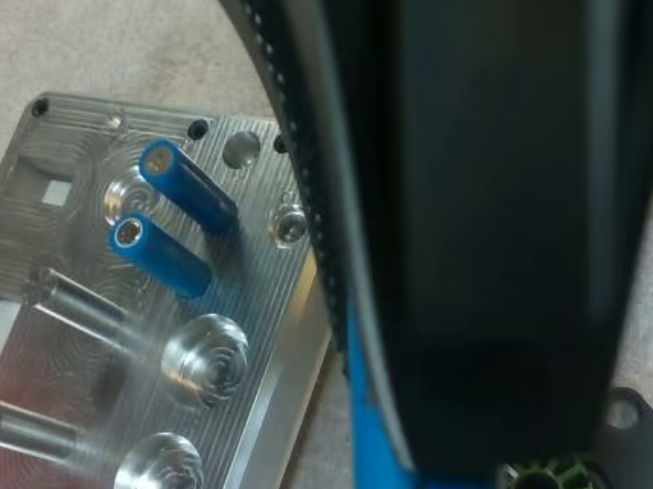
The blue cylinder at (x=168, y=168) measures 16 mm across.
The blue cylinder at (x=168, y=168) lies at roughly 345 mm from the camera.
The overall length of the blue cylinder at (x=168, y=168) works out to 47 mm.
